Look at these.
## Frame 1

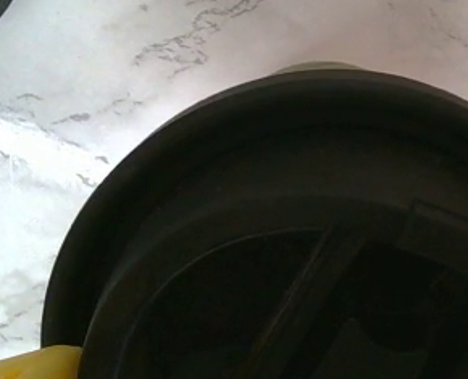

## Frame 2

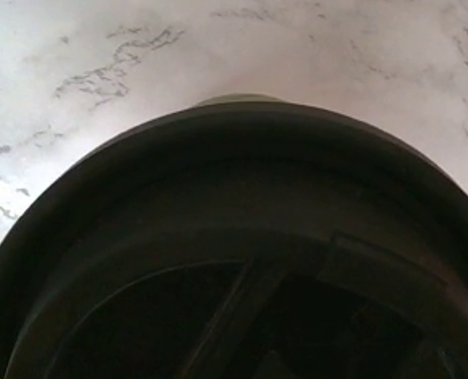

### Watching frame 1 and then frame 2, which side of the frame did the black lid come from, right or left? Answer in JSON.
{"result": "right"}

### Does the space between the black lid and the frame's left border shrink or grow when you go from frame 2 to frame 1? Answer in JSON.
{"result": "grow"}

